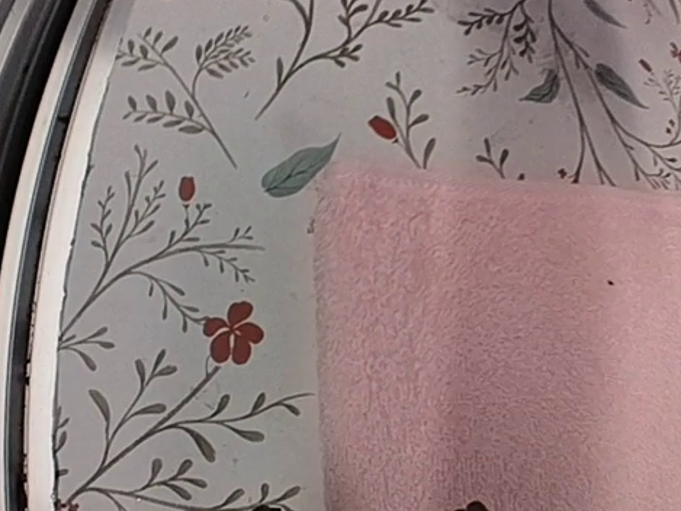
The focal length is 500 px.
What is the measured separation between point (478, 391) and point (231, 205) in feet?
0.32

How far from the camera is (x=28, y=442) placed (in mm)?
129

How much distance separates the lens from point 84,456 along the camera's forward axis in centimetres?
13.1

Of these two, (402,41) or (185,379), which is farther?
(402,41)

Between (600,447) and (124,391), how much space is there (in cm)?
15.8

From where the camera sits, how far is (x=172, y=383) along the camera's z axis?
141 millimetres

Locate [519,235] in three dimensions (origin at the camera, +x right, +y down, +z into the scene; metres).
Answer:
(0.060, -0.007, 0.159)

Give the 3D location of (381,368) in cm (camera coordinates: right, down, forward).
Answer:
(1.2, 3.4, 14.9)

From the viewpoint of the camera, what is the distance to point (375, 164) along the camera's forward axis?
0.545ft

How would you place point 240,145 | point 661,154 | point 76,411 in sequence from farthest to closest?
point 661,154 → point 240,145 → point 76,411

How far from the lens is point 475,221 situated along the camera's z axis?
0.16 metres

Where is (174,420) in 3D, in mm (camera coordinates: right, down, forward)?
(-50, 49, 138)

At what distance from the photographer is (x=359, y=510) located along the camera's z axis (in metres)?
0.14

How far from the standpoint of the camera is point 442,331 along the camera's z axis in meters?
0.15

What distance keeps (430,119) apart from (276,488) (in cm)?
13.6

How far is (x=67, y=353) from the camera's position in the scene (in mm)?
138

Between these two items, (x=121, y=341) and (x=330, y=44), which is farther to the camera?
(x=330, y=44)

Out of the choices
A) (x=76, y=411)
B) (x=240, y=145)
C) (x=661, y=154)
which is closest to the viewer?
(x=76, y=411)

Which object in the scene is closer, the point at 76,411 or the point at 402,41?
the point at 76,411

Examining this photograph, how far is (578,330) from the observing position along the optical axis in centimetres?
15.2

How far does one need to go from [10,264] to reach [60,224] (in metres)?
0.04

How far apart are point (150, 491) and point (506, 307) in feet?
0.41

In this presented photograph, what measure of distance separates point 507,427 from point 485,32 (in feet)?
0.51
